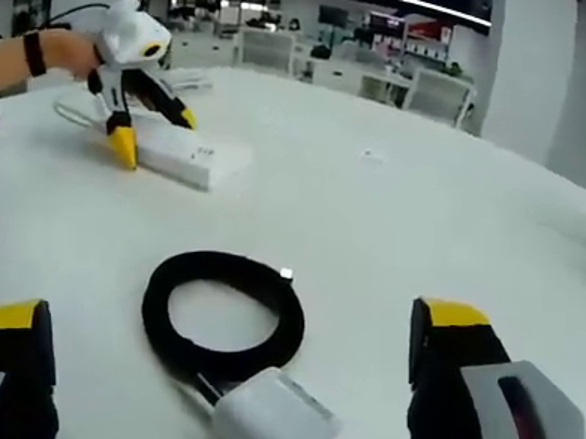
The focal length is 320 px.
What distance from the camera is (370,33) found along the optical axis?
14.654 ft

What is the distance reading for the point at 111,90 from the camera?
0.984 ft

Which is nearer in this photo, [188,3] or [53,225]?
[53,225]

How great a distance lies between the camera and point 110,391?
12.3 cm

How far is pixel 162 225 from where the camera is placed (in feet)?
0.848

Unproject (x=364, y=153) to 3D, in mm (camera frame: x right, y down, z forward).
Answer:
(123, -107, 516)

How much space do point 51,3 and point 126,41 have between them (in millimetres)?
5357

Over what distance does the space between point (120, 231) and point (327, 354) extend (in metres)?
0.186

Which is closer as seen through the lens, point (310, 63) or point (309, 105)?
point (309, 105)

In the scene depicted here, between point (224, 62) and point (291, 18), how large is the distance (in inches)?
108.54

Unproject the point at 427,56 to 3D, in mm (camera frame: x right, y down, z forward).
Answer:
(2416, -2593, 4500)

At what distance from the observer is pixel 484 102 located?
2.385 metres

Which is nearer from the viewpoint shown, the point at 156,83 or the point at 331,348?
the point at 331,348

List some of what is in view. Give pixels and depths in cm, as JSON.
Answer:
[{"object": "charger", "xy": [273, 421], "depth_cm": 11.0}]

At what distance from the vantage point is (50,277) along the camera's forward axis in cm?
16.6

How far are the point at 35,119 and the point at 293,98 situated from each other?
0.620m

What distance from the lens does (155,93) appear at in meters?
0.375

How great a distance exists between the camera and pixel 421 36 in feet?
14.342
